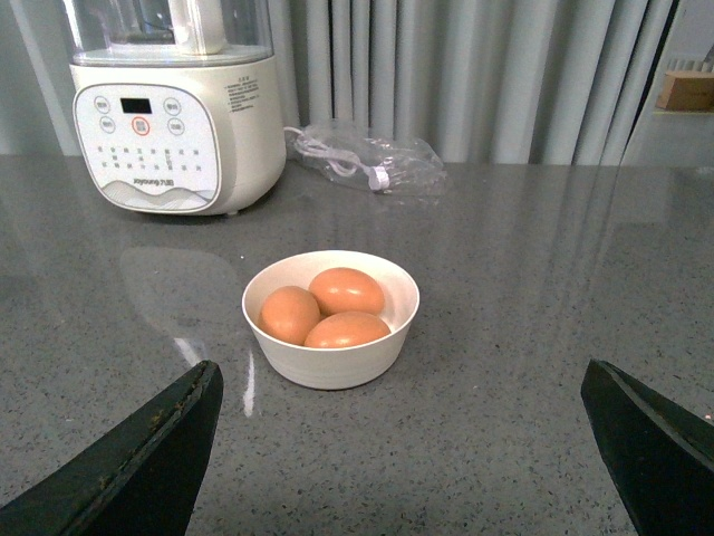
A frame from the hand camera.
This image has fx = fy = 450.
does the bowl located at column 334, row 360 exceed 4.7 inches in distance from the camera
Write 1 for yes and 0 for no.
1
Compared with point column 360, row 268, is point column 160, row 485 farther from the camera? Write 1 for yes and 0 for no.
0
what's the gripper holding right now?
nothing, it's empty
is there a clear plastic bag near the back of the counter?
Yes, there's a clear plastic bag near the back edge.
Quick one: depth of point column 613, row 258? No need to be exact.
18 inches
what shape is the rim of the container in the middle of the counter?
The rim is round.
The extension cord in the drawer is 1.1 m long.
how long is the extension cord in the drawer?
1.1 m
Calculate the distance from the bowl located at column 334, row 360 to point column 573, row 87. No need to be exact.
24 inches
